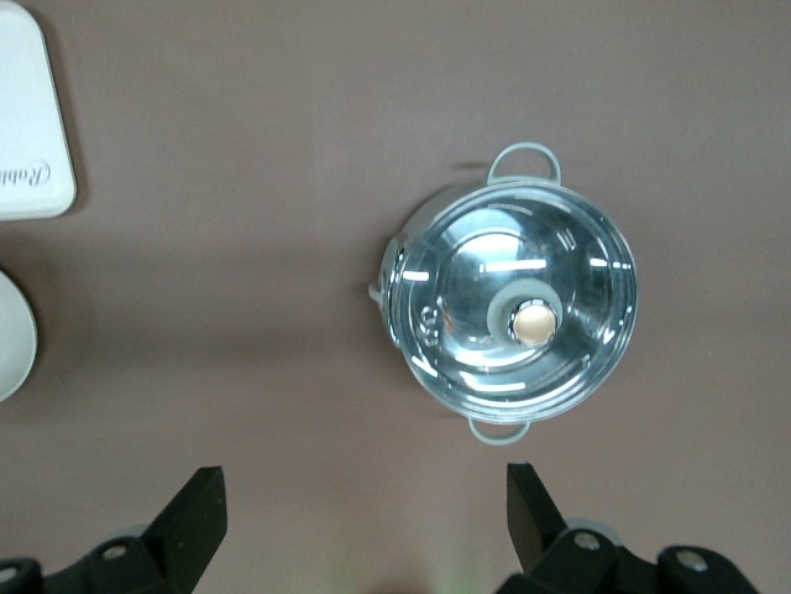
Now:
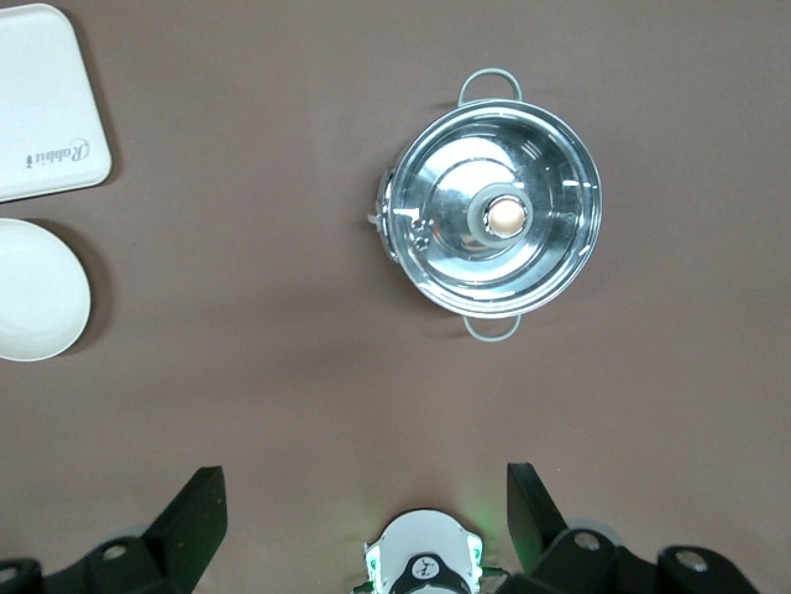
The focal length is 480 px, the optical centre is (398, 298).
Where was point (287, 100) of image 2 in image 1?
[287, 142]
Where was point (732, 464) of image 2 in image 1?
hidden
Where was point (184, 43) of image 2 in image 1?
[174, 65]
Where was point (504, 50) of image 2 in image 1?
[539, 112]
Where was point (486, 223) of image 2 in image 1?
[509, 326]
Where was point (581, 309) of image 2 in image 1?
[591, 400]
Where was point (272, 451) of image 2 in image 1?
[235, 524]
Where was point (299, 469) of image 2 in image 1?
[263, 546]
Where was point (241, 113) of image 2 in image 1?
[233, 151]
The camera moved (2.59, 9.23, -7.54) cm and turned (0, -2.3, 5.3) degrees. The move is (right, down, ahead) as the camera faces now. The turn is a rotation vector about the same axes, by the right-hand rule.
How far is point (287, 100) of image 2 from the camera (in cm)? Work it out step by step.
In image 1: (287, 142)
Lens distortion: small
Corrected for the turn = (287, 142) rotated by (0, 2.3, -5.3) degrees = (293, 153)
Disparity in y = 153 - 100 = 53 px
Pixels from centre = 153 - 298 = -145 px
Depth = (focal length * move down - pixels from centre * move ahead) / disparity = (480 * 9.23 - (-145) * (-7.54)) / 53 = (4430.4 - 1093.3) / 53 = 3337.1 / 53 = 63.0 cm
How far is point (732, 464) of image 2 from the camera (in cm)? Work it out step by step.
In image 1: hidden, so can't triangulate
Depth ≈ 75.5 cm
